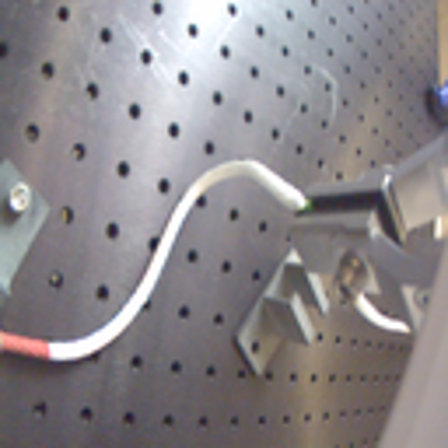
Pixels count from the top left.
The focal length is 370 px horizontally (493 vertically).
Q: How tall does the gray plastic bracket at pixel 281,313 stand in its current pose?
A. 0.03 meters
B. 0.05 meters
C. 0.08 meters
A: A
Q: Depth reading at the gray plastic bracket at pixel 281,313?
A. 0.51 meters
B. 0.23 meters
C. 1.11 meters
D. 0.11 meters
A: B
